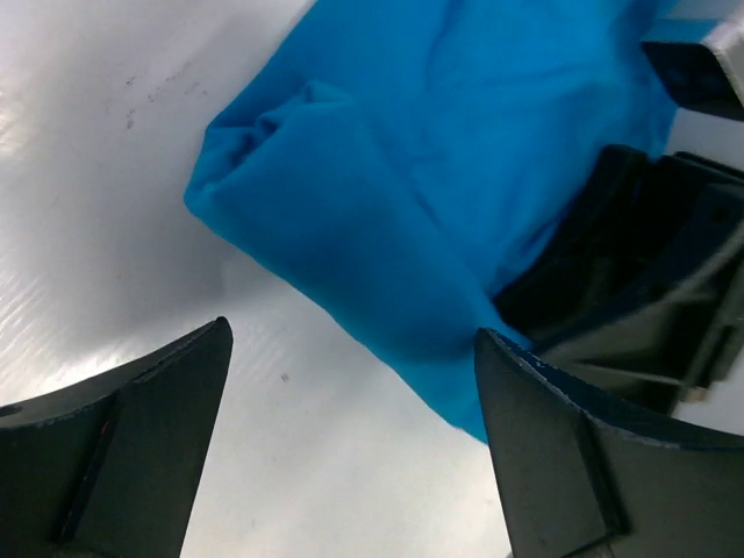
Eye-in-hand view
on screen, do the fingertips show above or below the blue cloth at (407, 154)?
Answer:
below
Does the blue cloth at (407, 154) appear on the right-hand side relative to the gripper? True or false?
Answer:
true
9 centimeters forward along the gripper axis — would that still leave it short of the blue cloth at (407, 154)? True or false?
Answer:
false
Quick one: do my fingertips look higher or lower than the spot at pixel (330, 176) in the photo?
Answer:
lower
